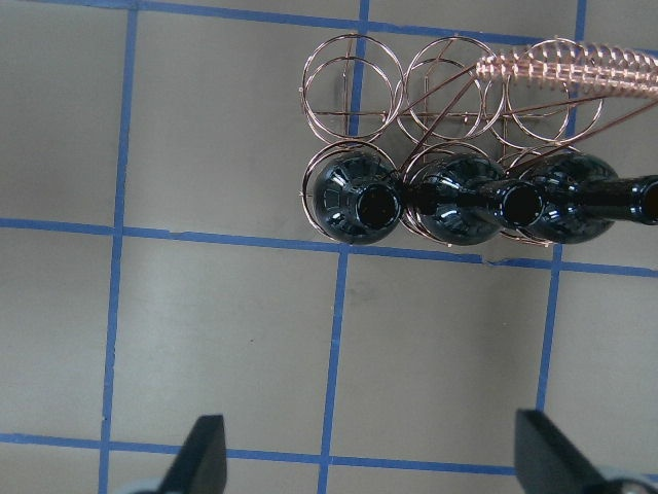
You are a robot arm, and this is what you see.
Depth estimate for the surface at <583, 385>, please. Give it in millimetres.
Roughly 538 millimetres from the viewpoint.
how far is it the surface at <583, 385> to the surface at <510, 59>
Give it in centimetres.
Roughly 46.4 centimetres.
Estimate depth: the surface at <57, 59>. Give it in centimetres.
Maybe 49.7 centimetres.
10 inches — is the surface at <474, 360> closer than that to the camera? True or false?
False.
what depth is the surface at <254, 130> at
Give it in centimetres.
Looks like 50.8 centimetres.
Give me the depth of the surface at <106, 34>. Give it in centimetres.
49.7 centimetres or so.
